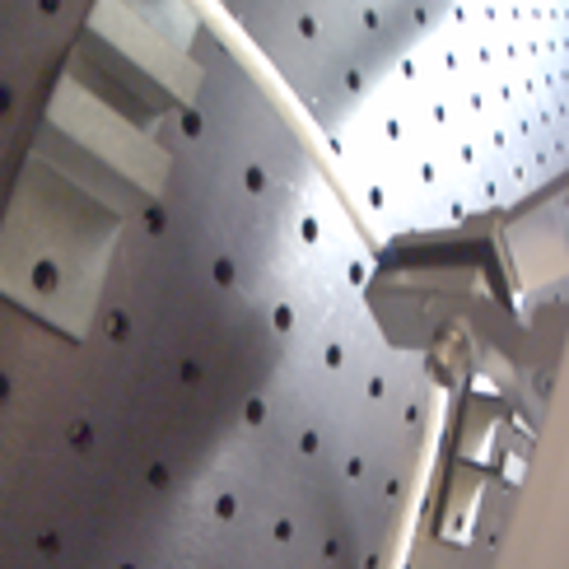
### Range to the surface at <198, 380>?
Looks like 14.2 cm.

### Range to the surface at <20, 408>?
Looks like 11.1 cm.

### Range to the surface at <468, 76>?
Looks like 23.0 cm.

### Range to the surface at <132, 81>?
Looks like 11.4 cm.

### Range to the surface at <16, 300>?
Looks like 10.8 cm.

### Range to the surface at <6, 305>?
Looks like 10.9 cm.

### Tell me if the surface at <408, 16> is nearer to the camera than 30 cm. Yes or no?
Yes

